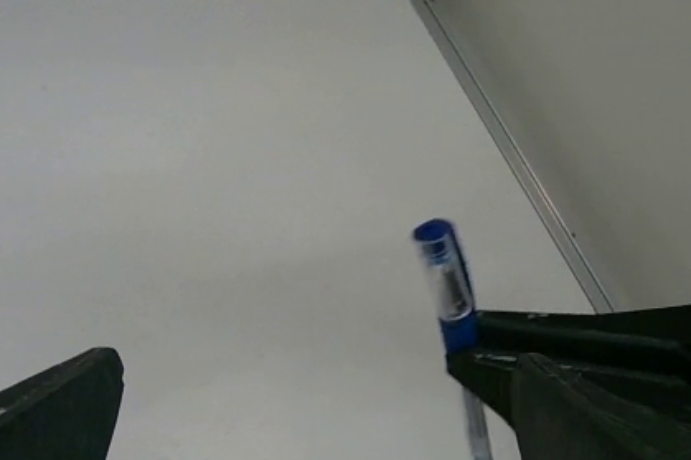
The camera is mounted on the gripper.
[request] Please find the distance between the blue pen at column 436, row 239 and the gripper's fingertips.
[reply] roughly 4.7cm
